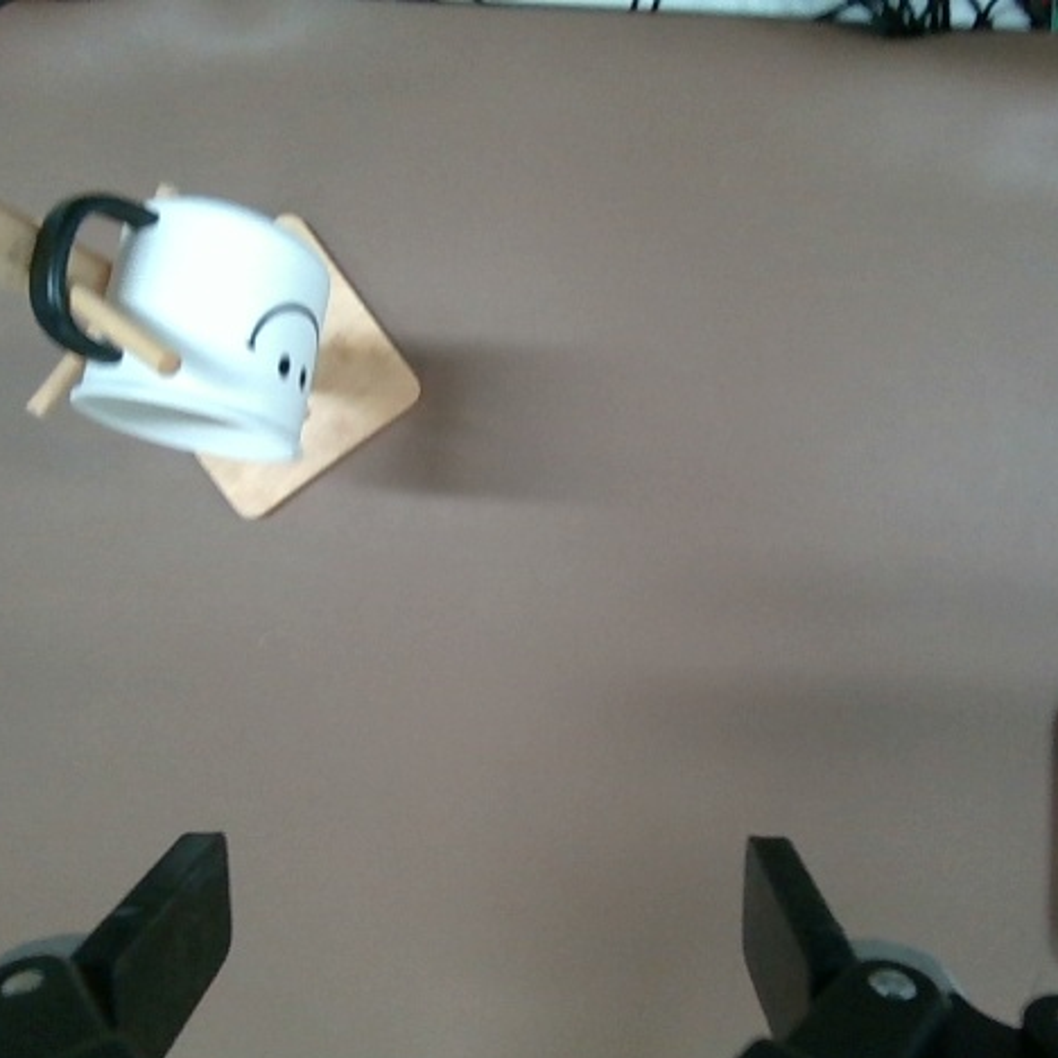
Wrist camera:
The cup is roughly 10.7 centimeters across.
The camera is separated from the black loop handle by 31.2 centimeters.
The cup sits 33.7 centimeters from the camera.
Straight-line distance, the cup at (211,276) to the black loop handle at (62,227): 5.2 centimeters.
